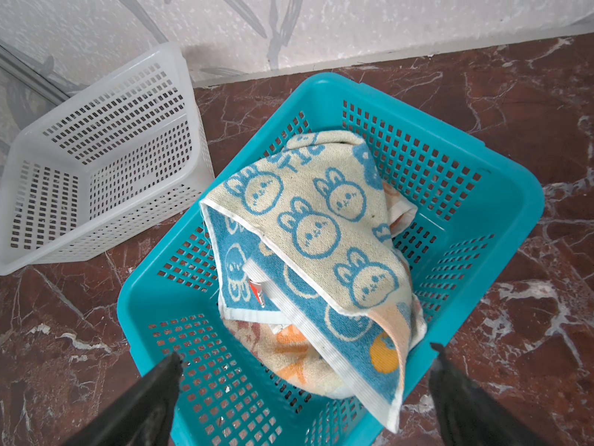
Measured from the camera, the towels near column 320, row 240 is 10.0 inches away.
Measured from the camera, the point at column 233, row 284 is 12.2 inches away.
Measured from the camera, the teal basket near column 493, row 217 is 8.9 inches away.
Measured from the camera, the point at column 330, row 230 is 10.1 inches away.
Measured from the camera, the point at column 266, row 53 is 19.0 inches away.
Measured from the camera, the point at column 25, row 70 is 23.5 inches away.
